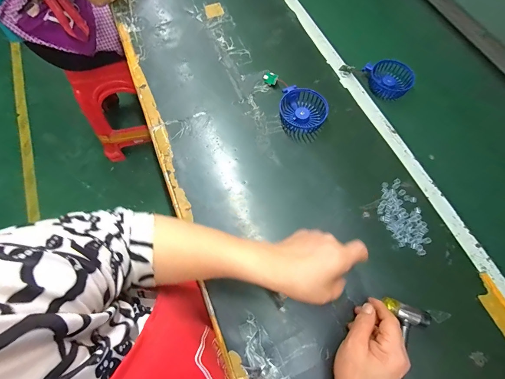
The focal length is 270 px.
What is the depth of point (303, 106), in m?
0.500
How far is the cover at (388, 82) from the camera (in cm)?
57.5
